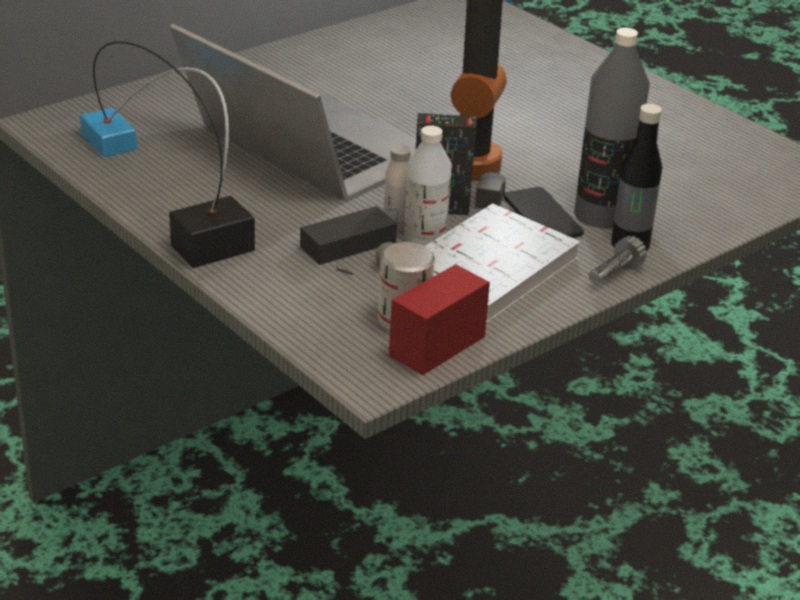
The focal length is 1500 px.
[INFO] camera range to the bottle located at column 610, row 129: 2.25 m
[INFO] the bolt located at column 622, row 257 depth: 2.22 m
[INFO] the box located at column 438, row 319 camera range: 1.98 m
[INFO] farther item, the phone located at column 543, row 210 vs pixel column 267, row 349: The phone located at column 543, row 210
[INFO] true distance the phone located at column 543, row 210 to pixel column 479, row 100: 0.20 m
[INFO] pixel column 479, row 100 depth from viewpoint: 2.38 m
